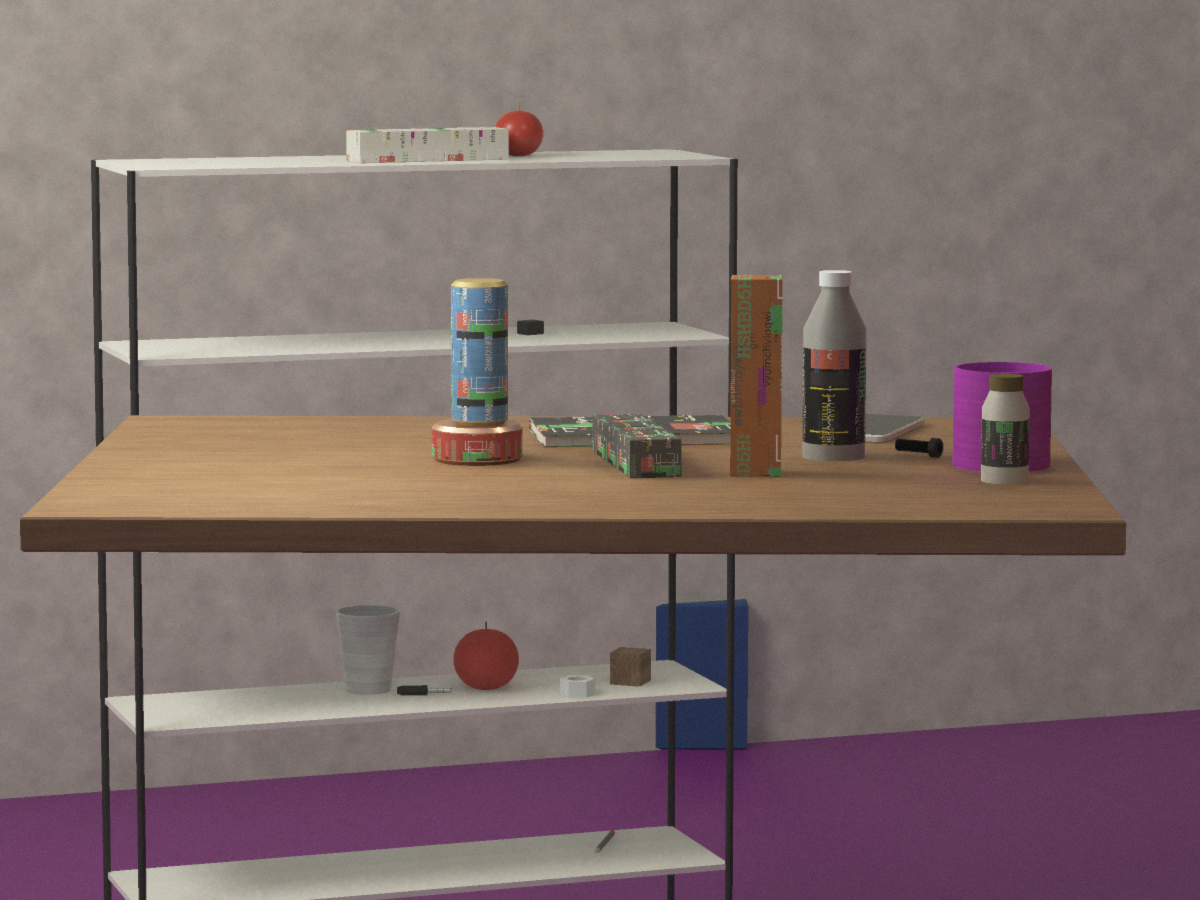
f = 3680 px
Give me the range from the camera to pixel (744, 369). Measure in metres. Leave out the unit. 3.33
Which one is closer to the lens, the bottle near (1005, 431) or pixel (603, 408), in this image? bottle near (1005, 431)
What distance separates pixel (939, 411) from the camera? Measure in metres. Leave out the unit. 6.46
Which lies at the greater depth: the can near (477, 443) or pixel (421, 363)? pixel (421, 363)
Could you work out the distance between the bottle near (1005, 431) and the box near (756, 375)? Measure in metres. Leave out the unit. 0.23
Looking from the camera, how much further away is pixel (415, 67) than pixel (1016, 374)? Measure in metres. Leave out the unit. 2.75
